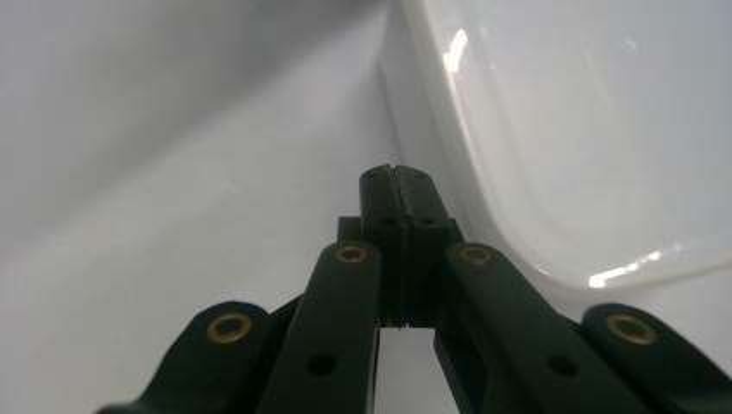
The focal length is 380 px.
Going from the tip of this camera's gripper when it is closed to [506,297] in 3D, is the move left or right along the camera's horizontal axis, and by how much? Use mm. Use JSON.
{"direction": "right", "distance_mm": 20}

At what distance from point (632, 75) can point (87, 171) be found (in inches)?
9.45

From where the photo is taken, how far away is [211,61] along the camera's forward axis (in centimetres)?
14.9

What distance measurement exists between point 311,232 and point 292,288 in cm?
2.2

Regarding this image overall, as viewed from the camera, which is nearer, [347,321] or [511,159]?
[347,321]

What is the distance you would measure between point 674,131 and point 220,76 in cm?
20.8

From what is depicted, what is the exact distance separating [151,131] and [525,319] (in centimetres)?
14.1

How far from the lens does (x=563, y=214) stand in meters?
0.16

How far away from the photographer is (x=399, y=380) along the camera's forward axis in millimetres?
137

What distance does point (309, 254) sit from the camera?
0.14 metres

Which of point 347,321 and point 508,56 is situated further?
point 508,56

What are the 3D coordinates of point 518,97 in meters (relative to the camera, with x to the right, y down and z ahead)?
(0.069, -0.050, 0.168)

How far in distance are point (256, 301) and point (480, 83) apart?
131 mm

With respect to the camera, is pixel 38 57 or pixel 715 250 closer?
pixel 38 57

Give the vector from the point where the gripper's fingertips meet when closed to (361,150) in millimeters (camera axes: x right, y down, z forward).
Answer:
(-7, -18, 45)

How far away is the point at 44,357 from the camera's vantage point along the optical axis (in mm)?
121

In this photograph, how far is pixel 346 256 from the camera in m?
0.08

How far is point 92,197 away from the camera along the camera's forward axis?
0.13 m

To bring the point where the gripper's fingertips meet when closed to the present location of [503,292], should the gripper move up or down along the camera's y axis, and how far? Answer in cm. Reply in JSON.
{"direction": "down", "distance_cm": 2.0}

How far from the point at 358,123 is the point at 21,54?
13.0cm

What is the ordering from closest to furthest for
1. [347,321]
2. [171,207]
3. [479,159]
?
[347,321]
[171,207]
[479,159]

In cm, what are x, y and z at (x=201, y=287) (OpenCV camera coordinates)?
(-5.8, 2.8, 13.2)

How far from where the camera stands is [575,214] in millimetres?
162

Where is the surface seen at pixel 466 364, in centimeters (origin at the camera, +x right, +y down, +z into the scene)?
(1.9, 3.1, 7.2)

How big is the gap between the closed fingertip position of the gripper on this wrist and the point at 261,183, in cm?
5.7

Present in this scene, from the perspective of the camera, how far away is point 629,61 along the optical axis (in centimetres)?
18.2

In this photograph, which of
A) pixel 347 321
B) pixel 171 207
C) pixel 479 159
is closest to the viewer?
pixel 347 321
